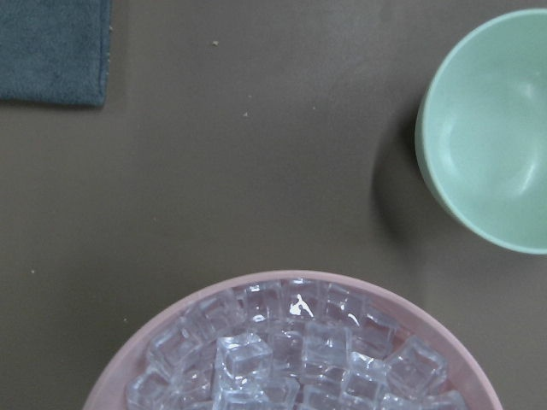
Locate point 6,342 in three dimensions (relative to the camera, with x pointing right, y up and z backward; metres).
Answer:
(-0.183, -0.095, -0.269)

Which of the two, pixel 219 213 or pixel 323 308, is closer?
pixel 323 308

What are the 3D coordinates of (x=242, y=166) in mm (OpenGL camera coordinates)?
(-22, 25, -270)

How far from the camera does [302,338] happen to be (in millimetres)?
217

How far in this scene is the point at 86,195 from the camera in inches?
10.57

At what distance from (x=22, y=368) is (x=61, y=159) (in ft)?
0.48

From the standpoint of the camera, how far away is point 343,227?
0.27 metres

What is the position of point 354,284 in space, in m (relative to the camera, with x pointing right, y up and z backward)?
(0.035, -0.035, -0.173)

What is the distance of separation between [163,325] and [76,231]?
0.397 ft

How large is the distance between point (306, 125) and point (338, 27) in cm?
7.1

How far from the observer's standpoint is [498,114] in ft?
0.88

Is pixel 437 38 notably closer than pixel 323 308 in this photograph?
No

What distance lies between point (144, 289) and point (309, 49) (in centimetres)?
19.9

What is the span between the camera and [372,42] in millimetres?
270

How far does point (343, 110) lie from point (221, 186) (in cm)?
9.8

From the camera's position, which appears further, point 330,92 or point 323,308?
point 330,92

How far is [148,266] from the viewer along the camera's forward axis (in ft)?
0.89

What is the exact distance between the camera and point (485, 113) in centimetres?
26.8

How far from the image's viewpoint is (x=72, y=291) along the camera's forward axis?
0.884 ft

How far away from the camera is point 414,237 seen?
0.27 meters

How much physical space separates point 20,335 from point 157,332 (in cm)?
14.2
